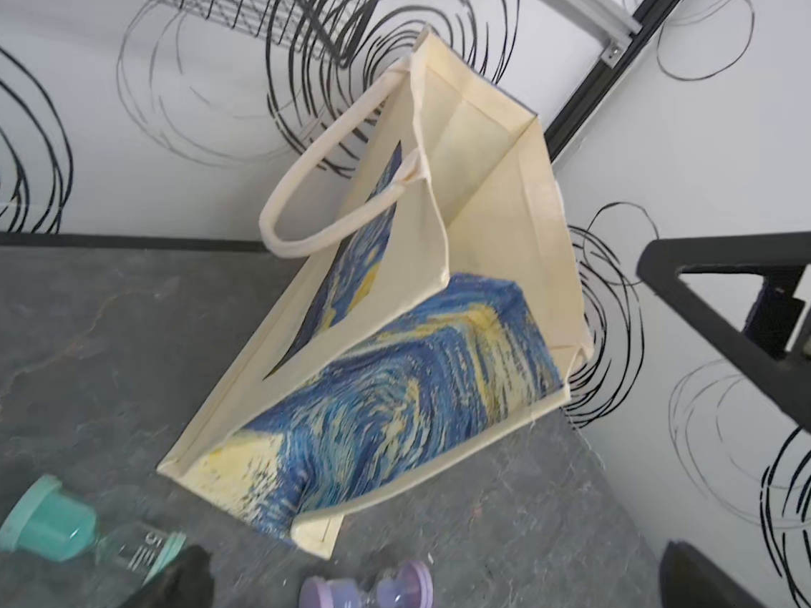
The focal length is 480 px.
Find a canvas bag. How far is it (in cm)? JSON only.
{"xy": [455, 203], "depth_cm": 56.6}
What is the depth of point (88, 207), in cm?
49.8
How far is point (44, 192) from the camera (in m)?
0.465
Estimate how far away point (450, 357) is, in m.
0.328
